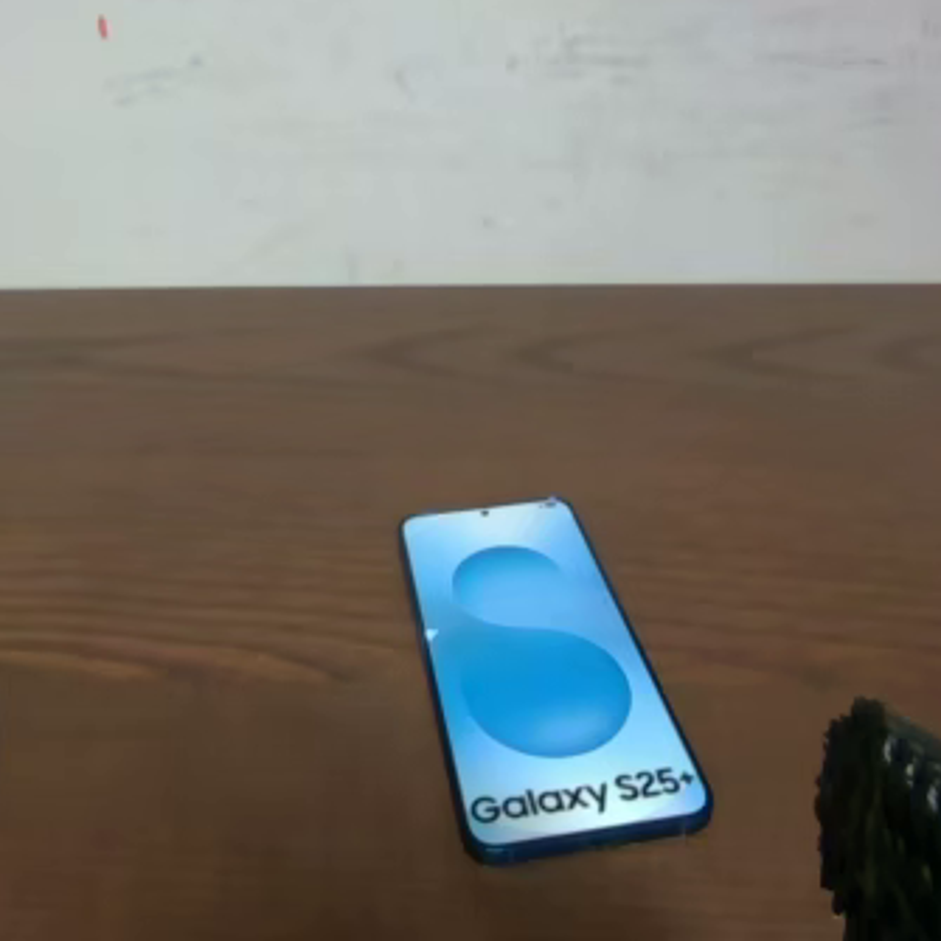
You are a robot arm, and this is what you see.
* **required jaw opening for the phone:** 73 mm
